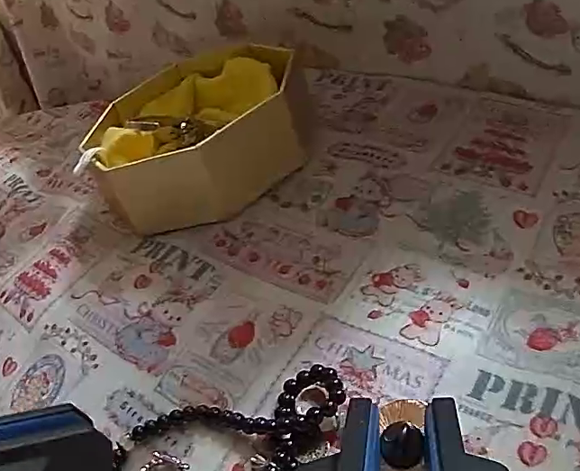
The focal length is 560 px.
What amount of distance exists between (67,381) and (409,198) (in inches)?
6.73

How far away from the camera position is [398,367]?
186mm

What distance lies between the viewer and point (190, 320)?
22.6 cm

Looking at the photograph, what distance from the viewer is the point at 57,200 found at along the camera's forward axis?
13.10 inches

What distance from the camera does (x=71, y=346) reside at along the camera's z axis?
0.233 metres

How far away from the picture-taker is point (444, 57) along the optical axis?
0.985 ft

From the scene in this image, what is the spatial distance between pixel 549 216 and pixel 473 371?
3.22 inches

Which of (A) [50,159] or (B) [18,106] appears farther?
(B) [18,106]

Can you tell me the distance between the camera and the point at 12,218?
0.333 metres

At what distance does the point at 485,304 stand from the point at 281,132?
12.5cm

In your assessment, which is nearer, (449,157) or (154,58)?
(449,157)

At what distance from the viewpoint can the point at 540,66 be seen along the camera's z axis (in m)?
0.266

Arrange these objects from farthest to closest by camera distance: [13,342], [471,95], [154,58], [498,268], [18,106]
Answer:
1. [18,106]
2. [154,58]
3. [471,95]
4. [13,342]
5. [498,268]

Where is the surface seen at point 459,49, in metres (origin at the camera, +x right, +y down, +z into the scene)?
(0.092, -0.107, 0.290)

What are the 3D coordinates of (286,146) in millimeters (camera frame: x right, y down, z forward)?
(-2, -43, 265)

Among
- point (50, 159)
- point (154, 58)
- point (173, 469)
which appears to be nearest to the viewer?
point (173, 469)

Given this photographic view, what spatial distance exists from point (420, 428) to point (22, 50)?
0.584 meters

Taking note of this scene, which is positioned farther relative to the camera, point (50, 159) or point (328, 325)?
point (50, 159)

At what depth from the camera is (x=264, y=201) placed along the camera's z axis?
0.885 ft

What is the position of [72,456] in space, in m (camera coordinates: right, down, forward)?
(-0.062, 0.058, 0.135)

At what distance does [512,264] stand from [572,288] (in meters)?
0.027

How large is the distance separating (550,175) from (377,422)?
0.175 meters

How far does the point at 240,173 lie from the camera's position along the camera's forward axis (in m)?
0.254
